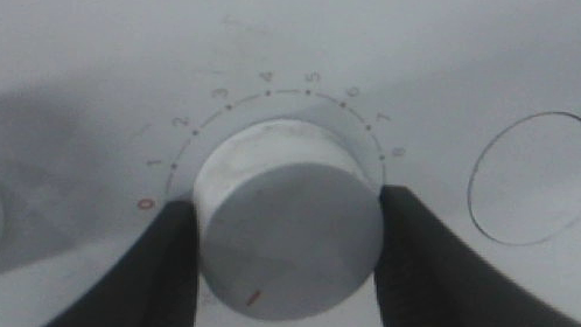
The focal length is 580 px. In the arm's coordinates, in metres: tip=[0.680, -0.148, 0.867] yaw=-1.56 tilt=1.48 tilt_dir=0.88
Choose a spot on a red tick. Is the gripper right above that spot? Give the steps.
Red tick: at (257, 297)
Where the gripper would land: (274, 237)
Offset right in the image ≈ 0.004 m
Offset up in the image ≈ -0.012 m
Image right, in the arm's axes = (cos(yaw), sin(yaw)) = (cos(-1.56), sin(-1.56)) = (0.011, -1.000)
Image up, in the arm's axes = (-sin(yaw), cos(yaw)) = (1.000, 0.011)
Move = offset right × image right + offset up × image up = 0.004 × (0.011, -1.000) + (-0.012) × (1.000, 0.011) = (-0.012, -0.004) m
Goal = tip + move = (0.680, -0.148) + (-0.012, -0.004) = (0.668, -0.152) m
Distance to move = √((-0.012)² + (-0.004)²) = 0.013 m
Lined up (within 0.02 m)? 0.013 < 0.02, so yes
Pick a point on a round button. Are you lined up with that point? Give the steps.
Round button: at (536, 176)
Where the gripper would land: (274, 237)
Offset right in the image ≈ -0.006 m (as if seen from straight overhead; perspective puts the point's pixel right of the landing spot)
Offset up in the image ≈ 0.015 m
Image right, in the arm's axes = (cos(yaw), sin(yaw)) = (cos(-1.56), sin(-1.56)) = (0.011, -1.000)
Image up, in the arm's axes = (-sin(yaw), cos(yaw)) = (1.000, 0.011)
Move = offset right × image right + offset up × image up = -0.006 × (0.011, -1.000) + 0.015 × (1.000, 0.011) = (0.015, 0.006) m
Goal = tip + move = (0.680, -0.148) + (0.015, 0.006) = (0.695, -0.142) m
Distance to move = √(0.015² + 0.006²) = 0.016 m
Lined up (within 0.02 m)? 0.016 < 0.02, so yes
